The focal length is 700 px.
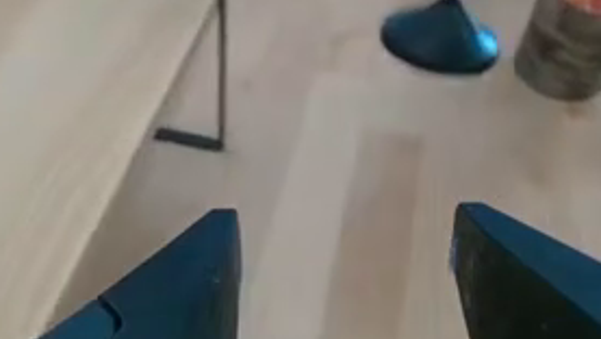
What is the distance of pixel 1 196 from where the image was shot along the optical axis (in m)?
0.30

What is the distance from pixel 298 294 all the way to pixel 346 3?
30.2 cm

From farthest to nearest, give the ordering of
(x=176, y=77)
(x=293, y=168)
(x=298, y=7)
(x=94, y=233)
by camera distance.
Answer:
1. (x=298, y=7)
2. (x=293, y=168)
3. (x=176, y=77)
4. (x=94, y=233)

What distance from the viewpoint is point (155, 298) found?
2.97 inches

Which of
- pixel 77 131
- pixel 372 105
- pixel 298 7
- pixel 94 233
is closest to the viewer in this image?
pixel 94 233

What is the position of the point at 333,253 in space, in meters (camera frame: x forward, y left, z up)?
(0.470, -0.021, -0.054)

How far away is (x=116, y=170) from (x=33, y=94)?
0.07 meters

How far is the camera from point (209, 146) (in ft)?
1.70

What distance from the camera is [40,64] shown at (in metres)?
0.36

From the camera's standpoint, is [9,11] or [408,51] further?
[408,51]

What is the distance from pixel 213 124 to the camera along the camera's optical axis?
53.4cm

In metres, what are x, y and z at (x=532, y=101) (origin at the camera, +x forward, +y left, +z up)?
(0.573, -0.188, 0.056)

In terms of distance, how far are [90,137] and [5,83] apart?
0.198 feet

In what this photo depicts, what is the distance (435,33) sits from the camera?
22.98 inches

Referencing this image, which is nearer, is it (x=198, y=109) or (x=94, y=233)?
(x=94, y=233)

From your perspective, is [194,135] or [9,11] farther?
[194,135]

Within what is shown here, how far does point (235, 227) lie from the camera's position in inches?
4.02

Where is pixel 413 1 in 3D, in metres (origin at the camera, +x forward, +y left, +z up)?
(0.649, -0.105, 0.157)

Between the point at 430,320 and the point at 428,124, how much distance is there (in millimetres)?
166

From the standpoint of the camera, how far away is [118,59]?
0.36 m

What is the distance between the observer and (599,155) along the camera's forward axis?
54.2 cm

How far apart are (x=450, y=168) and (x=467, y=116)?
0.06 meters

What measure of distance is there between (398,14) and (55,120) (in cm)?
36.3
